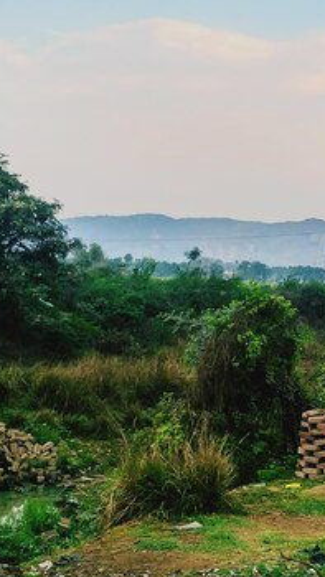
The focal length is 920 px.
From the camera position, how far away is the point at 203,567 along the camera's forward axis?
685cm

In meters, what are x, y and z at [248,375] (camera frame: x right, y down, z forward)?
(1.11, 1.12, 11.88)

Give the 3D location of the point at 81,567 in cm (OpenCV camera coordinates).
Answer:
(-61, 213, 712)

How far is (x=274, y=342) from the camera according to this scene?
12015 mm

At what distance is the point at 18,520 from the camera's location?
379 inches

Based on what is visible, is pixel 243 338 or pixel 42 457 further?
pixel 42 457

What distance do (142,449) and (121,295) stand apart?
19.5 m

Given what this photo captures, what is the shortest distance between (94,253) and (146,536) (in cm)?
4166

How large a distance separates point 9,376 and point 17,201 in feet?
27.1

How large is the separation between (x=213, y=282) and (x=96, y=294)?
5195 millimetres

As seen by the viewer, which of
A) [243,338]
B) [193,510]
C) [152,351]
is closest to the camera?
[193,510]

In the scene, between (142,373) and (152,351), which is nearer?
(142,373)

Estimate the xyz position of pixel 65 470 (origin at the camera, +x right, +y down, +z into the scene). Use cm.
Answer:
(-146, 274, 1404)

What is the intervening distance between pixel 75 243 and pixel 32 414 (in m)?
10.8

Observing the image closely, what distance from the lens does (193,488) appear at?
8.89m

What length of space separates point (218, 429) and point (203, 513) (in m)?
2.83

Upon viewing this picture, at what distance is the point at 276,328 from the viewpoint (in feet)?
39.5

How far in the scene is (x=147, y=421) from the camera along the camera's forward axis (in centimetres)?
1632

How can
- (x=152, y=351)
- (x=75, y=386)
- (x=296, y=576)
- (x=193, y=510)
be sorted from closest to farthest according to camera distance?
(x=296, y=576), (x=193, y=510), (x=75, y=386), (x=152, y=351)

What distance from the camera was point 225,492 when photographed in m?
9.02

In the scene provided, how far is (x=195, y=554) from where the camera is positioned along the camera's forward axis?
726cm

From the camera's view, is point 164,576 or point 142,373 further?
point 142,373

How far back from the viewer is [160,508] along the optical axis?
28.5 ft
